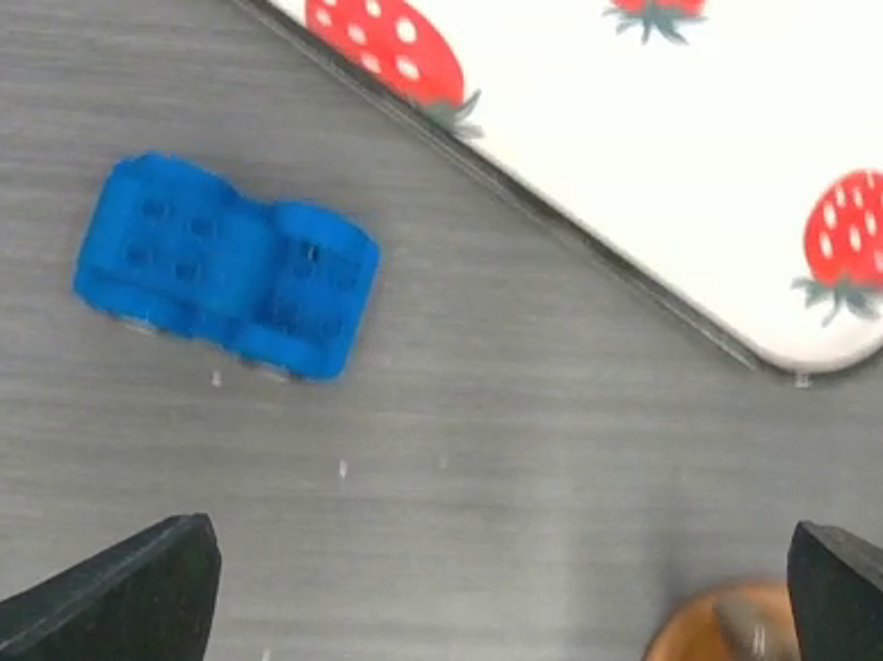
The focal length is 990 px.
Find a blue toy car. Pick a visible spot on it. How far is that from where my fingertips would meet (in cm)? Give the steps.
Where the fingertips would meet: at (496, 544), depth ≈ 14.9 cm
Blue toy car: at (238, 272), depth ≈ 32.6 cm
Ahead = object depth - fingertip depth = 32.6 - 14.9 = 17.7 cm
Right of the fingertips ≈ -8.9 cm
Down from the fingertips ≈ -6.8 cm
Total distance = sqrt(ahead^2 + right^2 + down^2) = sqrt(17.7^2 + (-8.9)^2 + (-6.8)^2) = 20.9 cm
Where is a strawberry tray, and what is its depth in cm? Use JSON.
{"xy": [728, 55], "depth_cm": 38.7}
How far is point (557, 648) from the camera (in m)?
0.370
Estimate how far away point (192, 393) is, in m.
0.354
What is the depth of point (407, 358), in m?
0.366
